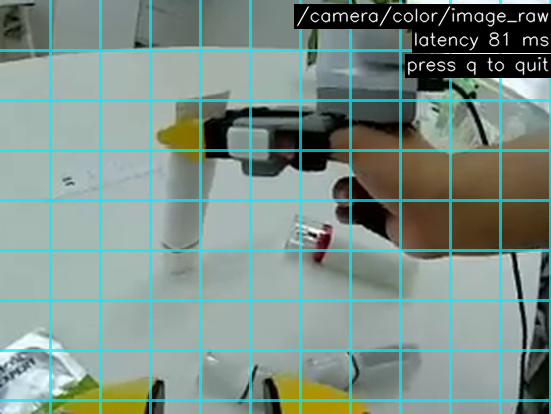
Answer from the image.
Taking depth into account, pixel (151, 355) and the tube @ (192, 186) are 15.1 cm apart.
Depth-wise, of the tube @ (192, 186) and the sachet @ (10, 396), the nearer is the sachet.
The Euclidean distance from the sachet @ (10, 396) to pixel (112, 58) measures 88.6 cm.
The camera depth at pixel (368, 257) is 47.9 cm.
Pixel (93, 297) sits 32.3 cm from the camera.
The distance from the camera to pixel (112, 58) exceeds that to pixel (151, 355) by 59.6 cm.
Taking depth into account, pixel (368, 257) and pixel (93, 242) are 32.3 cm apart.
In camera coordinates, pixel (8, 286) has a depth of 29.4 cm.
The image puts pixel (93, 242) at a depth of 37.7 cm.
